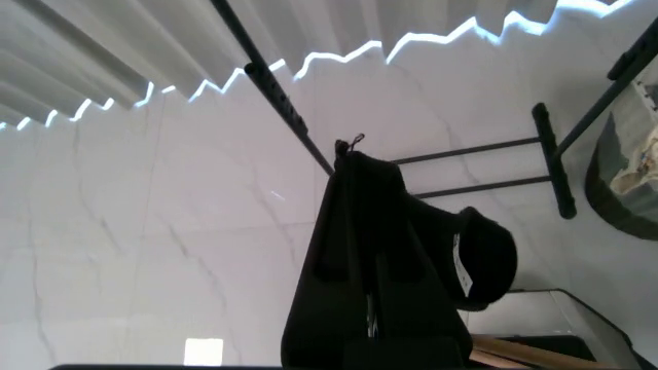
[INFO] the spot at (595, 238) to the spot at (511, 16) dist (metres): 0.84
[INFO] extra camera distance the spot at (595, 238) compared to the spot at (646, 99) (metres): 0.33
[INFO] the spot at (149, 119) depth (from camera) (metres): 1.62
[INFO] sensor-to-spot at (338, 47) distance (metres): 1.34
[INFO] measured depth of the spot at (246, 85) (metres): 1.53
